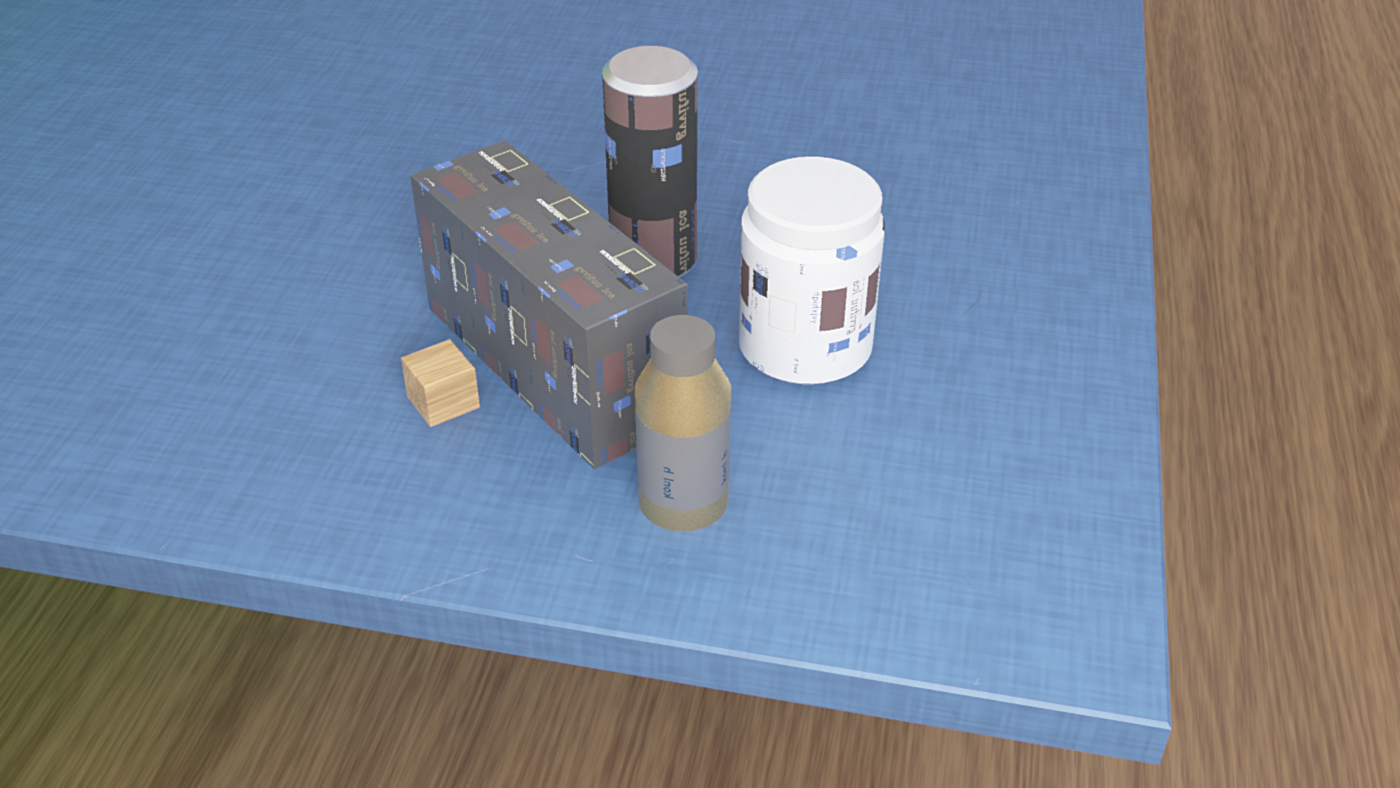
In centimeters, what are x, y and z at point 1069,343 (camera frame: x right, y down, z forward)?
(21.2, -2.9, 84.9)

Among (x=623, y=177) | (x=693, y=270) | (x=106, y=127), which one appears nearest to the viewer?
(x=623, y=177)

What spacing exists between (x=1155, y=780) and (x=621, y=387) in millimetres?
894

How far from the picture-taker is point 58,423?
79.4 cm

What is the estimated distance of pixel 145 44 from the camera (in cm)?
111.7

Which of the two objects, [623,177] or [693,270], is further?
[693,270]

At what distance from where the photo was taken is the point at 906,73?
1089 mm

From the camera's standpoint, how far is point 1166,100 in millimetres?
2383

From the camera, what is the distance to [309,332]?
854 millimetres

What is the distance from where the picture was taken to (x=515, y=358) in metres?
0.793

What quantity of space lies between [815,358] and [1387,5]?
7.489 feet

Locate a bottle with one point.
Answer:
(683, 427)

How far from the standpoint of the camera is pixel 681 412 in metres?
0.685

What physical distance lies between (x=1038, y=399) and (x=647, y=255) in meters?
0.233

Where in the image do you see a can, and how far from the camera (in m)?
(653, 151), 0.826 m

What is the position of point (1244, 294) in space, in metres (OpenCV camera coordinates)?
(0.734, -0.134, 1.990)

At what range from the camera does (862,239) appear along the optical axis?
768mm

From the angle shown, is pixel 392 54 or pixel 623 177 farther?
pixel 392 54

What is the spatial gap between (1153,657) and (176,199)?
0.663m
